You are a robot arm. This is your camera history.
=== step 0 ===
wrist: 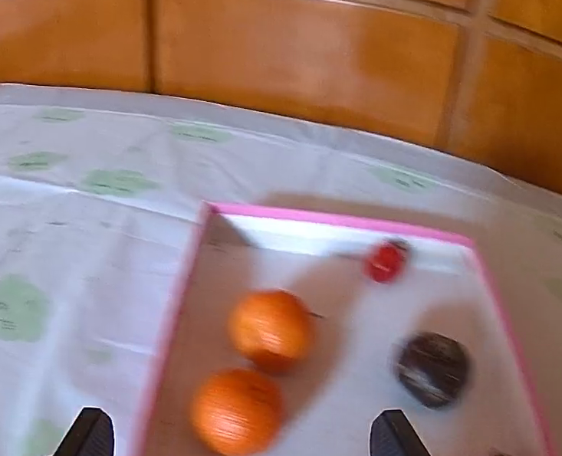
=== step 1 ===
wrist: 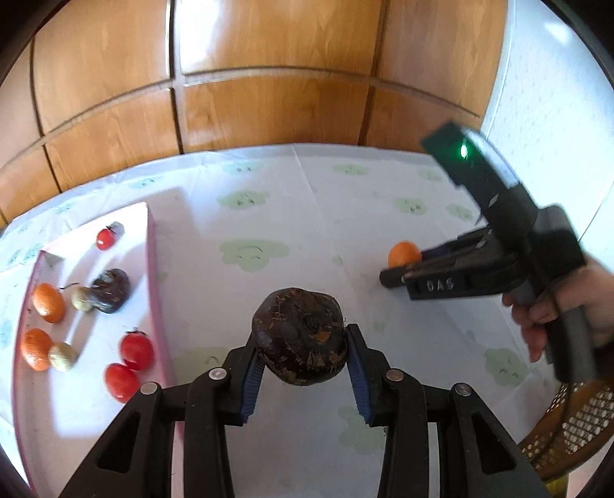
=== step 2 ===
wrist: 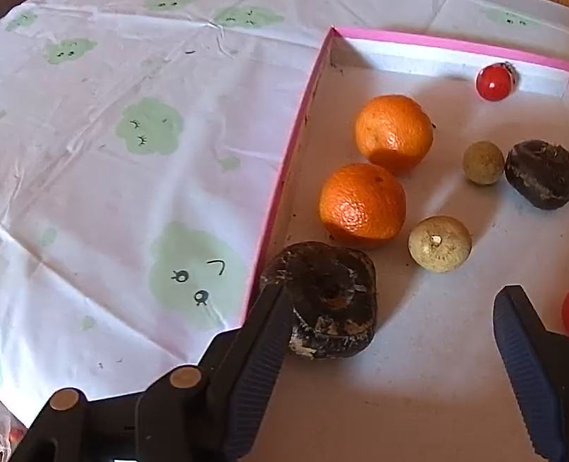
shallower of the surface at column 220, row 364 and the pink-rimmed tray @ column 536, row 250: the surface at column 220, row 364
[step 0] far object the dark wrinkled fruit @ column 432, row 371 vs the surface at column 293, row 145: the surface at column 293, row 145
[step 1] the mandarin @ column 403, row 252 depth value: 20.6 cm
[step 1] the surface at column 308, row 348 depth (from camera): 9.3 cm
